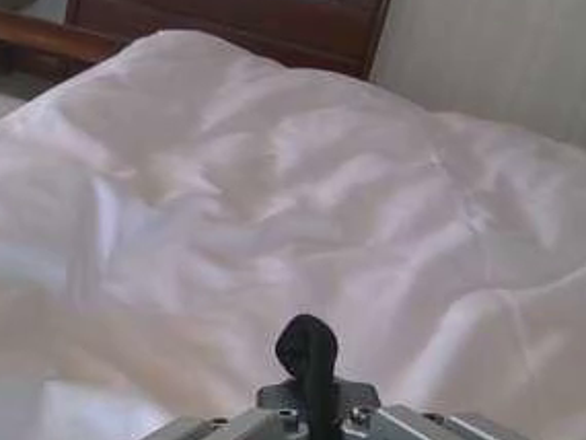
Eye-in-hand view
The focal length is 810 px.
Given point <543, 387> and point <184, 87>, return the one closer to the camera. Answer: point <543, 387>
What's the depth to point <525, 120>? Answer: 3.59 m
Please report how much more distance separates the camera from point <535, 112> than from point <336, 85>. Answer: 2.22 m
